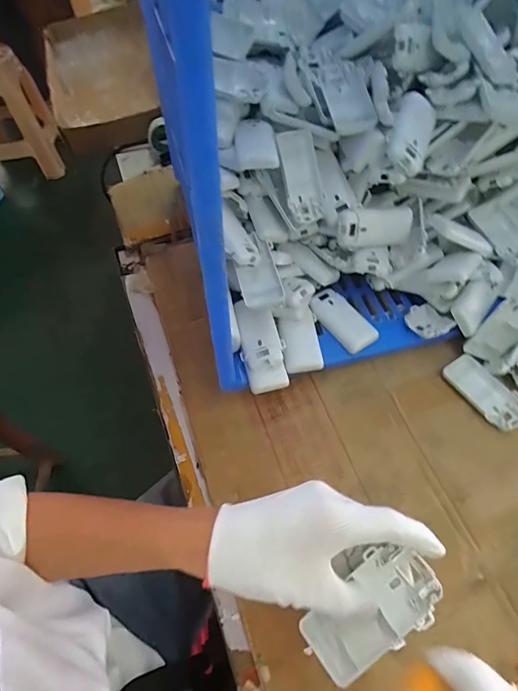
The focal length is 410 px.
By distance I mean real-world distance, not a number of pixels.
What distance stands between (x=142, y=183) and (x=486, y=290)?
53.9 cm

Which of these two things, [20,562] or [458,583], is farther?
[458,583]

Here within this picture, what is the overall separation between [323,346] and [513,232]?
0.294 m

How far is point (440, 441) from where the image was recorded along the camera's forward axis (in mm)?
462

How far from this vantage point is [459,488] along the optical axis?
0.434 metres

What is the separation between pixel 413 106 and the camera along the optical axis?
1.453 ft

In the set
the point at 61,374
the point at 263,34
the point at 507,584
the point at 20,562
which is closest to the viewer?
the point at 20,562

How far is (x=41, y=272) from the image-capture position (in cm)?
176.2

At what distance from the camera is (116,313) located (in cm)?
193.2

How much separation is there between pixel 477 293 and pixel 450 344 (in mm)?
68

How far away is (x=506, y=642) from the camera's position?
0.361 m

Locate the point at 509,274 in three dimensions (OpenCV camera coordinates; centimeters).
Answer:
(31.6, -9.0, 51.9)

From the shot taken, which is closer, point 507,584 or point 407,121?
point 507,584

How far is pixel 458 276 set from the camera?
48.2cm

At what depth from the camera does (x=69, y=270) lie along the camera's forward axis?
177.1 cm

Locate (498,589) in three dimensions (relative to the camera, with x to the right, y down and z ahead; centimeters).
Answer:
(22.3, 22.7, 38.3)

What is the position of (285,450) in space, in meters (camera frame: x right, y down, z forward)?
(0.030, 0.118, 0.463)

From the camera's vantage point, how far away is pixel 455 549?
40.2cm

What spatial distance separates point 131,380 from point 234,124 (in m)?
1.883

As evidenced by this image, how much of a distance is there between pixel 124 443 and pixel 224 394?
3.596 feet

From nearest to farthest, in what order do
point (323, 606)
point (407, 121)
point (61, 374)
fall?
point (323, 606) < point (407, 121) < point (61, 374)

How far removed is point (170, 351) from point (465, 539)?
15.62 inches

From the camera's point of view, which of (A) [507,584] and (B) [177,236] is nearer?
(A) [507,584]
